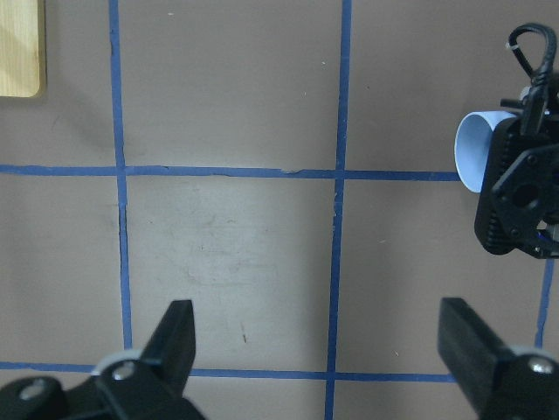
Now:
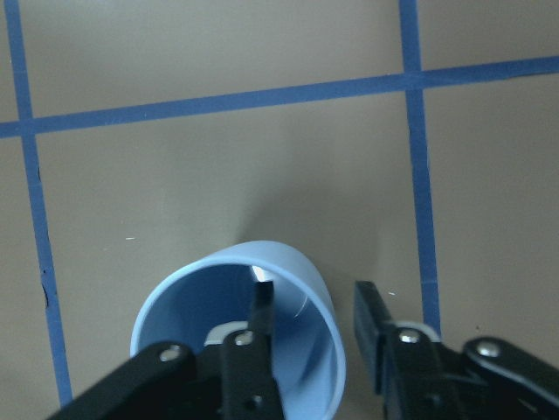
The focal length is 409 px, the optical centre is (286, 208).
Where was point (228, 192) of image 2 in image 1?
out of view
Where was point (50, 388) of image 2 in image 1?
[108, 109]
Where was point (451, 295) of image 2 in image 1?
[356, 66]
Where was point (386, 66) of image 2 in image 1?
out of view
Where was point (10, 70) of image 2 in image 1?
out of view
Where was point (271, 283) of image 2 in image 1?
moved
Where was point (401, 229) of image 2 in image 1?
[333, 24]
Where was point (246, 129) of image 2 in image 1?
out of view
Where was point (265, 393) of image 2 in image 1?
on the gripper
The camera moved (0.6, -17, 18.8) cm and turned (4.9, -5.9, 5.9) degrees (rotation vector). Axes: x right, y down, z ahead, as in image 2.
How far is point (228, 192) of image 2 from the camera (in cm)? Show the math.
In image 1: out of view, so can't triangulate
Estimated depth ≈ 24.7 cm
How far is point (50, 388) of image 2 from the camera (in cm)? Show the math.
In image 1: (108, 109)
Lens distortion: small
With the camera's turn undone = (108, 109) rotated by (-4.9, 5.9, -5.9) degrees = (151, 164)
Disparity in y = 164 - 388 = -224 px
Pixels from centre = 164 - 208 = -44 px
Depth = (focal length × move down - pixels from centre × move ahead) / disparity = (409 × (-17) - (-44) × 18.8) / (-224) = (-6953 - (-827.2)) / (-224) = -6125.8 / (-224) = 27.3 cm
